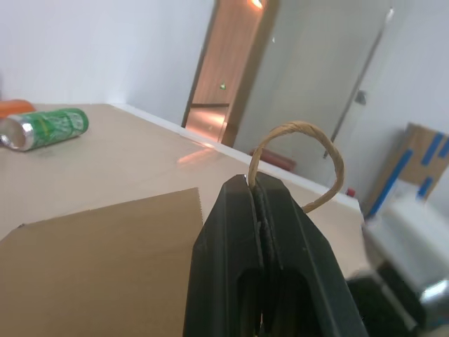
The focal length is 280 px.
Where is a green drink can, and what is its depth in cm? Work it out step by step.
Pixel: (44, 127)
Edge pixels: (41, 111), (46, 145)
Span in the image = √((46 - 41)² + (145 - 111)²) = 34 px
Real span ≈ 5.8 cm
Distance = focal length × real span / span in the image = 280 × 5.8 / 34 = 47.8 cm
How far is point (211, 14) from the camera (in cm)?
120.9
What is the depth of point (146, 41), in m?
0.898
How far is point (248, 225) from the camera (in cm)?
6.3
